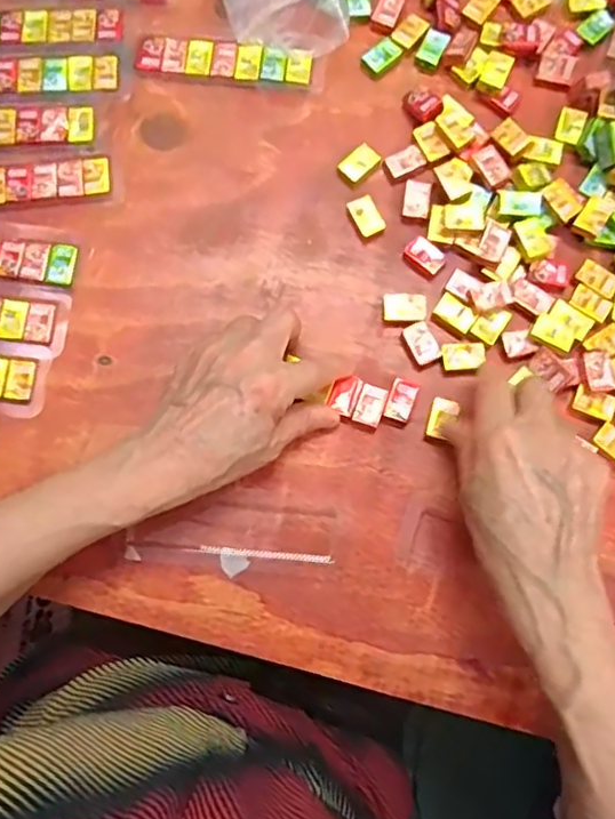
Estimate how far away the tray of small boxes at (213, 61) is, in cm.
43.7
